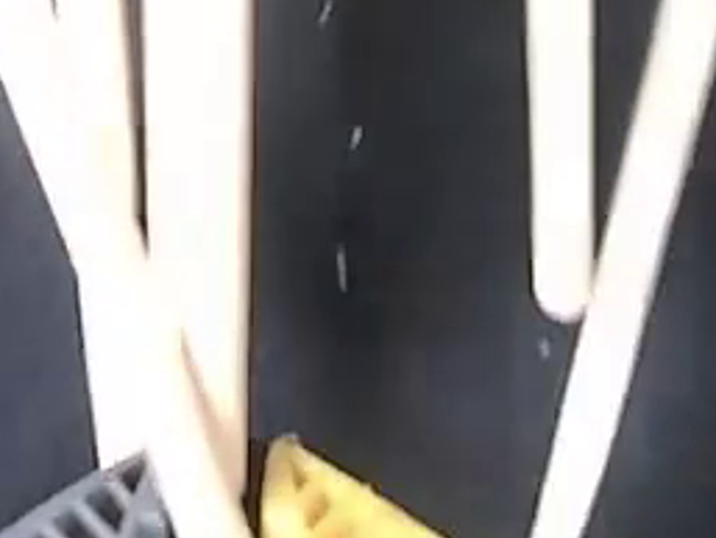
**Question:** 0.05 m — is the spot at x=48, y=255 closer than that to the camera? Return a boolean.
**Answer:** False

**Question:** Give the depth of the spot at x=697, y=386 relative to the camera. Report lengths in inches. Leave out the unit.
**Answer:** 5.4

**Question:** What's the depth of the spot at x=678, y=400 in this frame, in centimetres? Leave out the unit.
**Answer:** 13.7

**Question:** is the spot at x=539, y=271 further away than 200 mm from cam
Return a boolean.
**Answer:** False

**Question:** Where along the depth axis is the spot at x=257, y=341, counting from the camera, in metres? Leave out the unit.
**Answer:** 0.133

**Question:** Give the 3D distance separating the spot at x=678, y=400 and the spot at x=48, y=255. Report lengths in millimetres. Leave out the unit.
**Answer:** 68

